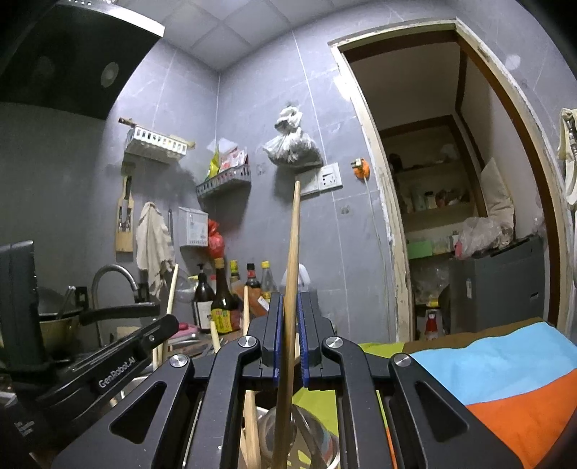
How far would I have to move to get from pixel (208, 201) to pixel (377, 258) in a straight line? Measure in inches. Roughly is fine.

They're about 31 in apart.

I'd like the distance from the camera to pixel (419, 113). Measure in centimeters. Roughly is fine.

The depth is 154 cm.

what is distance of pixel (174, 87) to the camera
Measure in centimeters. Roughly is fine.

Approximately 86 cm.

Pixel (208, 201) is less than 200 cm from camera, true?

Yep.

